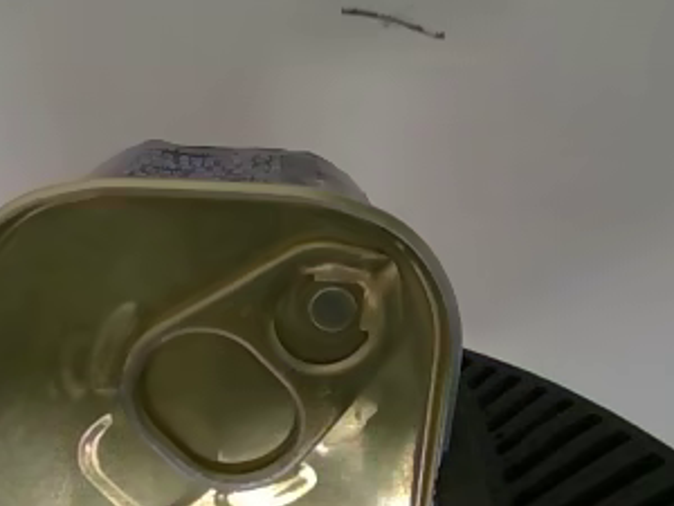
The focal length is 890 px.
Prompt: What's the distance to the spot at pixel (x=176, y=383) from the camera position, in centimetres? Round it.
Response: The depth is 9 centimetres.

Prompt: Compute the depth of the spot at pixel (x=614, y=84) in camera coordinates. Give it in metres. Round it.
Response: It's roughly 0.20 metres from the lens.

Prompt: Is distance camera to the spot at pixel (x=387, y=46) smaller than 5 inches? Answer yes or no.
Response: no

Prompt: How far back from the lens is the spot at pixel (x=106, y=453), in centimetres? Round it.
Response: Around 9 centimetres.

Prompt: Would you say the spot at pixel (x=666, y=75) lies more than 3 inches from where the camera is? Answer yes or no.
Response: yes

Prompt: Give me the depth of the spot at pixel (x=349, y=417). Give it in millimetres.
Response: About 96 millimetres.

